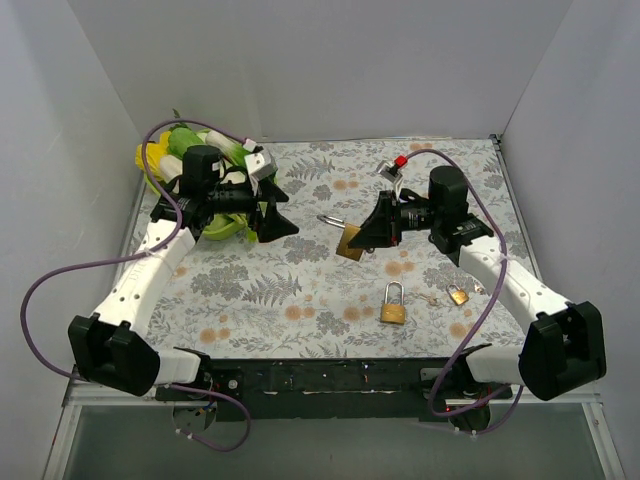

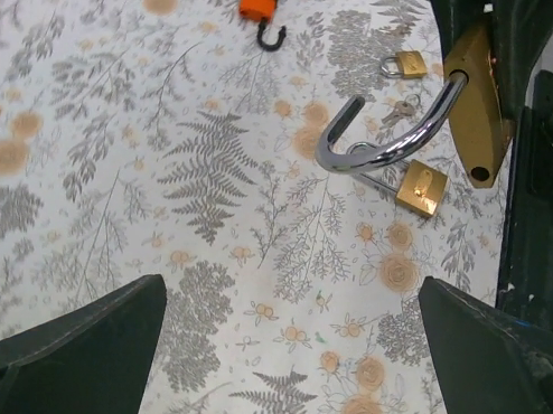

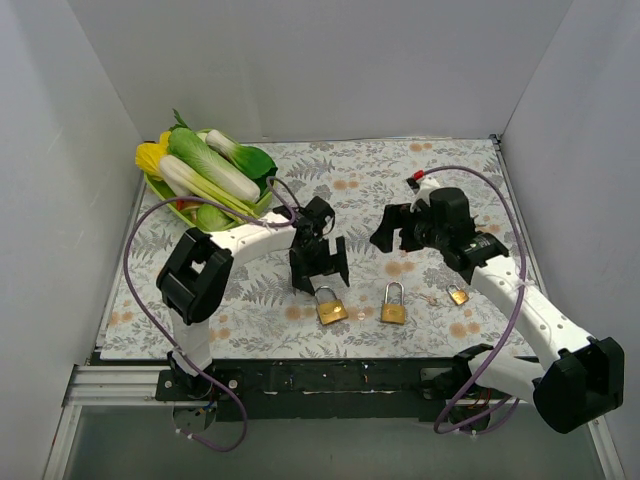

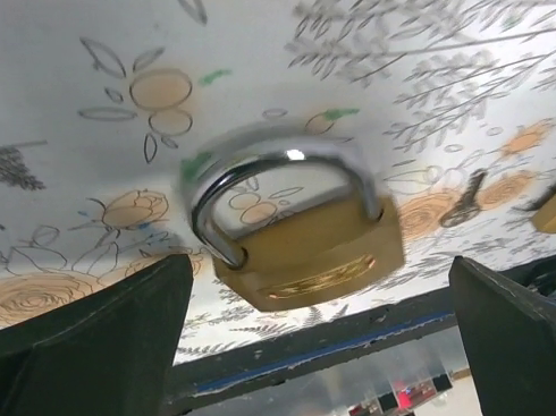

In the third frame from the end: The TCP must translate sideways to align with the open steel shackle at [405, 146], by 0.043 m to the right.
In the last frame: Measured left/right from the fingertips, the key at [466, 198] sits 0.062 m to the right.
